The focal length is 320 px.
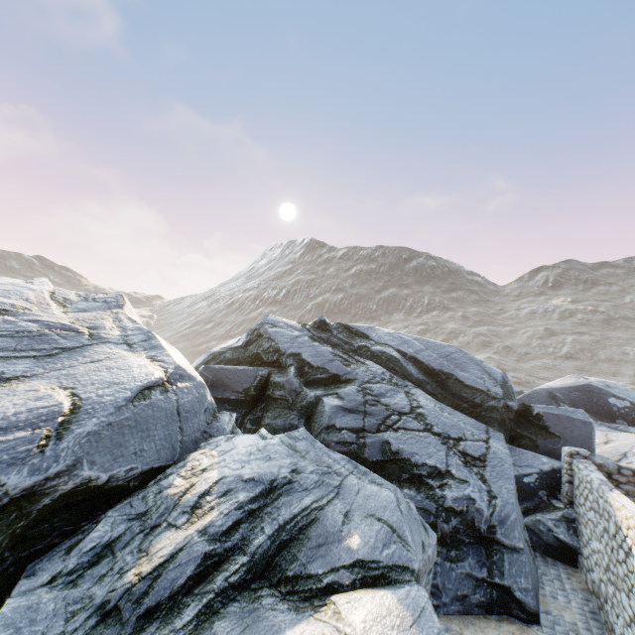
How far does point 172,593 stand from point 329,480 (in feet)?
10.9

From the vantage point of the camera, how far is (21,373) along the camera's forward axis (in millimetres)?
6914

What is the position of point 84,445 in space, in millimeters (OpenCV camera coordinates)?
(-3916, 2163, 5344)

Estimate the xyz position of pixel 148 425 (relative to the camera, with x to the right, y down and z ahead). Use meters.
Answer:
(-3.59, 2.28, 6.73)

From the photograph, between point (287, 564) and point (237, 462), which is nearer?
point (287, 564)

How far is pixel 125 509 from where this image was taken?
571 centimetres

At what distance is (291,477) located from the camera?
651 centimetres

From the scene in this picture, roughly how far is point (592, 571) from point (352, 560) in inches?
308

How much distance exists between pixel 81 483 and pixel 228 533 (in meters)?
2.53

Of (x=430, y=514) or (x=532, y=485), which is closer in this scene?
(x=430, y=514)

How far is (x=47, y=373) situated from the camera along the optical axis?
23.3 ft

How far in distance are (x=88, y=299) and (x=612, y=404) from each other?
25.9 m

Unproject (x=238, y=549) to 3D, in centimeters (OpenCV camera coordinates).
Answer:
(-124, 365, 500)

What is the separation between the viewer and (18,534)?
479 centimetres

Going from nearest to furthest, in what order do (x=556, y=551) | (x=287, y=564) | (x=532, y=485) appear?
(x=287, y=564)
(x=556, y=551)
(x=532, y=485)

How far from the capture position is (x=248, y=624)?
13.4ft

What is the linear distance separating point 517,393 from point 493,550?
53.4 feet

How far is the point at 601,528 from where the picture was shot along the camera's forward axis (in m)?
7.71

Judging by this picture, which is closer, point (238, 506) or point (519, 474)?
point (238, 506)

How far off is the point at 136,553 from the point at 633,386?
51.3 m

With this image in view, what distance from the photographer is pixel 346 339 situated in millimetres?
15289

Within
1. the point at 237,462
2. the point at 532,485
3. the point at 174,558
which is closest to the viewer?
the point at 174,558

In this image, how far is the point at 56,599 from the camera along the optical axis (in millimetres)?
4410
